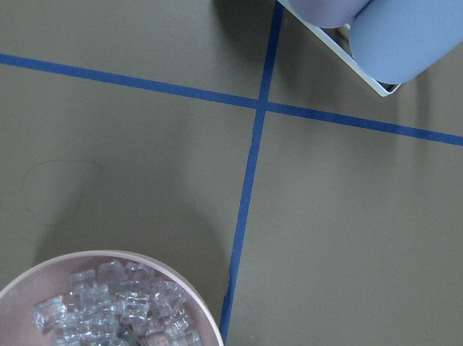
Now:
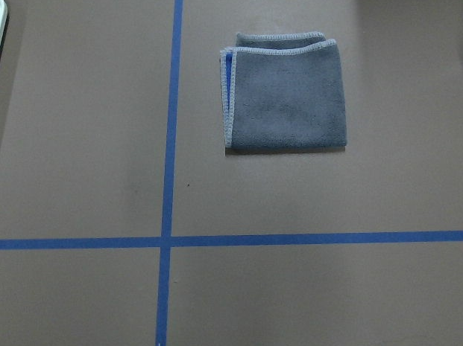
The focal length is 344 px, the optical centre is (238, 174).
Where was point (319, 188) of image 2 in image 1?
[43, 14]
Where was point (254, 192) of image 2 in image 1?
out of view
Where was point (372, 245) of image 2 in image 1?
[80, 77]
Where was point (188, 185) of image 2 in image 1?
out of view
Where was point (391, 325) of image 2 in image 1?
[77, 148]
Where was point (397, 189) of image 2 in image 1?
[119, 31]
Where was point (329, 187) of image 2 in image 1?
[53, 16]
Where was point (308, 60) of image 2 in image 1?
out of view
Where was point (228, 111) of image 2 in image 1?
out of view
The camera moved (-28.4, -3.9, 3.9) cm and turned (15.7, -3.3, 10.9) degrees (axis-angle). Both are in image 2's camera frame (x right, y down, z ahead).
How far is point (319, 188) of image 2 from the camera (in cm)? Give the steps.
In image 1: (43, 14)
Lens distortion: small
With the camera's turn undone = (43, 14) rotated by (-15.7, 3.3, -10.9) degrees = (65, 154)
Disparity in x = 65 - 319 = -254 px
Pixels from centre = 65 - 238 = -173 px
Depth = (focal length * move right - pixels from centre * move ahead) / disparity = (344 * (-28.4) - (-173) * 3.9) / (-254) = (-9769.6 - (-674.7)) / (-254) = -9094.9 / (-254) = 35.8 cm
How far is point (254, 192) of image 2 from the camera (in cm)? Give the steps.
In image 1: out of view, so can't triangulate
Depth by eye: about 35.7 cm
